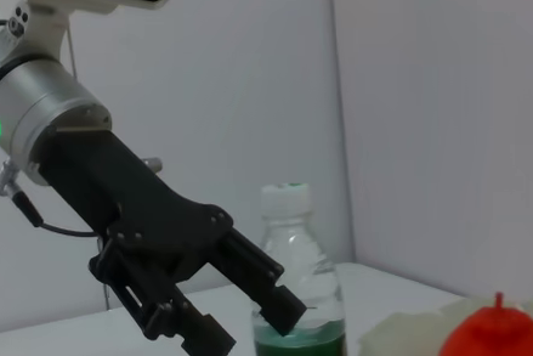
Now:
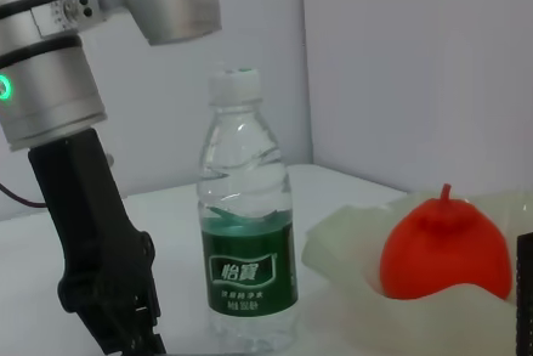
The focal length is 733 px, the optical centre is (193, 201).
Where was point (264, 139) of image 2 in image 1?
[314, 249]
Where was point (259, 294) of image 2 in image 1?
out of view
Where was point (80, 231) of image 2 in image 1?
moved
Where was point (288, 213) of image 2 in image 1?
[341, 322]
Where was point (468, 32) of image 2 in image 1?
[510, 138]
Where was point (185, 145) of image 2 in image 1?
hidden
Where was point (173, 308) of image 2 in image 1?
out of view
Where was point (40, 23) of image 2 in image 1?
moved
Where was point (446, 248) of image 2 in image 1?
out of view
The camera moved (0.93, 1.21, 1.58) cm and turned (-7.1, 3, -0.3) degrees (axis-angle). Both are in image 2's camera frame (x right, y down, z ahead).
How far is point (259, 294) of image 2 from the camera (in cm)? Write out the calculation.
Match in image 1: out of view, so can't triangulate
Depth by eye ≈ 45.3 cm
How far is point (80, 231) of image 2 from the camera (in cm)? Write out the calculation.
Match in image 1: it moved, so can't triangulate
Depth by eye ≈ 40.5 cm
